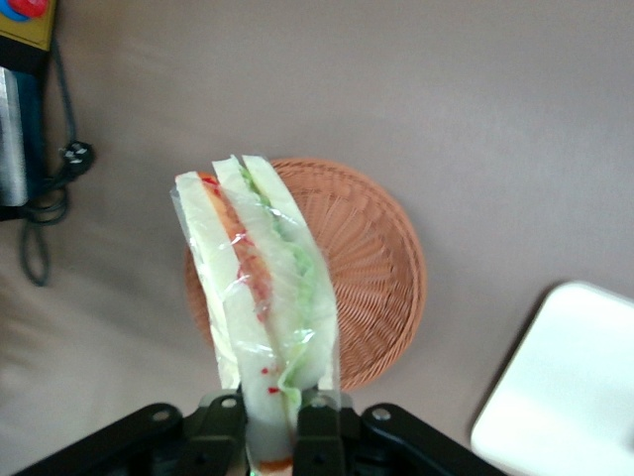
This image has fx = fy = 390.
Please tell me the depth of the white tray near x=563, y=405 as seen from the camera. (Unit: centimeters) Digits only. 49.3
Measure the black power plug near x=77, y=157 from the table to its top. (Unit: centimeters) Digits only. 2.5
